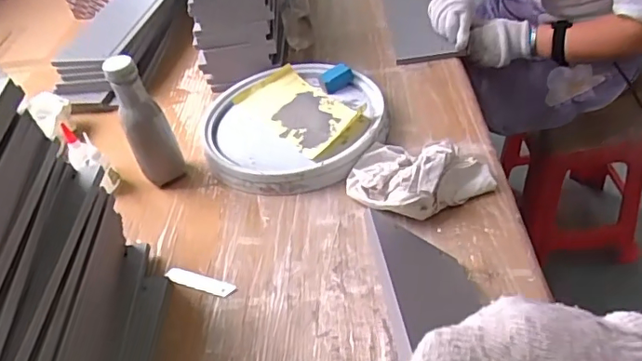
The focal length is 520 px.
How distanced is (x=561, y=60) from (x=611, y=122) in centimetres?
29.3

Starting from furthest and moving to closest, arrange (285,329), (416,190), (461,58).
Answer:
1. (461,58)
2. (416,190)
3. (285,329)

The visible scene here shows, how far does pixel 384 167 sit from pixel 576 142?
0.763 meters

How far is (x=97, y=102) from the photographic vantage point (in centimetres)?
103.7

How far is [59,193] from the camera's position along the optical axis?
0.578 metres

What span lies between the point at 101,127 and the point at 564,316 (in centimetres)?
91.8

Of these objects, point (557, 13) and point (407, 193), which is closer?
point (407, 193)

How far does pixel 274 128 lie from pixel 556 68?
59.7 cm

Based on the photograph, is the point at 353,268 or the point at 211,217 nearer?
the point at 353,268

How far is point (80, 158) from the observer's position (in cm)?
84.0

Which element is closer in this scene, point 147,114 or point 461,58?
point 147,114

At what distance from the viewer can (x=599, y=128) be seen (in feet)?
4.023

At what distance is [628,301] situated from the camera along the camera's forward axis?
1569mm

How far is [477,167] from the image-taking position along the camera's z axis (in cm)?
71.4

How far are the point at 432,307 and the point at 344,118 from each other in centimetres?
32.8

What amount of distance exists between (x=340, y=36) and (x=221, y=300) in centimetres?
79.8

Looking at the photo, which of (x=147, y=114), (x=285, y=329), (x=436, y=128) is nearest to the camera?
(x=285, y=329)

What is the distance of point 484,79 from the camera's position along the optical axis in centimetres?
109.5

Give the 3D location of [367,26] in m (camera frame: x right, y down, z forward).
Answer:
(0.111, -0.369, 1.255)

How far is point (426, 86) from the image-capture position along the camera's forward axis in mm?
949

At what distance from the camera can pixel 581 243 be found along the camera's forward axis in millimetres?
1486

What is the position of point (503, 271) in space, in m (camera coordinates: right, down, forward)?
(0.218, 0.108, 0.613)

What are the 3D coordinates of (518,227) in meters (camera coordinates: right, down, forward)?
(0.256, 0.061, 0.665)
